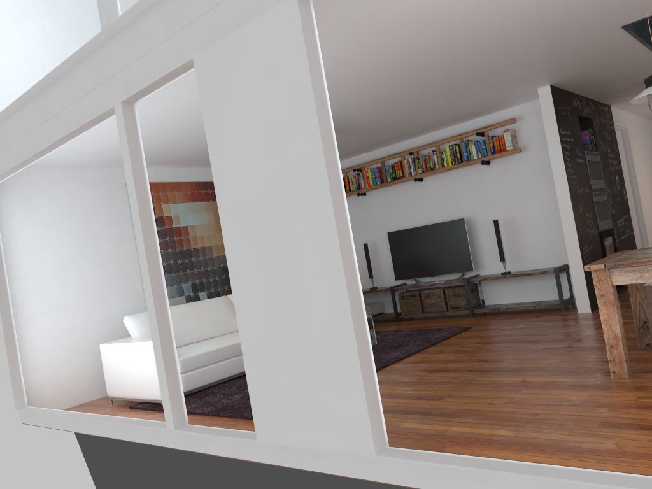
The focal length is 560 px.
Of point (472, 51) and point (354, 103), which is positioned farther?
point (354, 103)

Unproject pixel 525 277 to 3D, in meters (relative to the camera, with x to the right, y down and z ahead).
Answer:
(2.50, 0.41, 7.07)

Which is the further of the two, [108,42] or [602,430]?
[108,42]

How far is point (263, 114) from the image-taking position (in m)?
2.75

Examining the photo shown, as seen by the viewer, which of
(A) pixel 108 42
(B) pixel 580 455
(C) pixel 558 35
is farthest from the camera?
(C) pixel 558 35

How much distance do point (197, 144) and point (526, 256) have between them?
419 cm

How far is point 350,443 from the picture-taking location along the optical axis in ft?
8.48

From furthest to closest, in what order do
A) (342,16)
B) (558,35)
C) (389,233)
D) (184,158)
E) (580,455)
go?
(389,233)
(184,158)
(558,35)
(342,16)
(580,455)

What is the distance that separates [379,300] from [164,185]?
3.59 m

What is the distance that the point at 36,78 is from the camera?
5.99 metres

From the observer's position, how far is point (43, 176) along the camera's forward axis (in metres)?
5.89

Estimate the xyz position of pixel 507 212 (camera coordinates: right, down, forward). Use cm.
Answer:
(230, -40, 714)

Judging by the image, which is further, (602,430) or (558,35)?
(558,35)

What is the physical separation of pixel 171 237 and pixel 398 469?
16.5 feet

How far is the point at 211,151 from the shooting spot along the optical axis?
3.03 m

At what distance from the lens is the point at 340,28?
3643 millimetres

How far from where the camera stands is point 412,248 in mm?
7868

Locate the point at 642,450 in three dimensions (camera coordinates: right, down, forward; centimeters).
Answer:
(139, 90, 248)

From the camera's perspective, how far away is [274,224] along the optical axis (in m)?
2.77

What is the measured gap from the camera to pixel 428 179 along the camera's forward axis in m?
7.83

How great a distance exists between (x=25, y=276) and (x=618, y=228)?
23.1ft

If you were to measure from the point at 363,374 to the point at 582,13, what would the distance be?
3.25 metres

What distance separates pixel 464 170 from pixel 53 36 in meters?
5.15
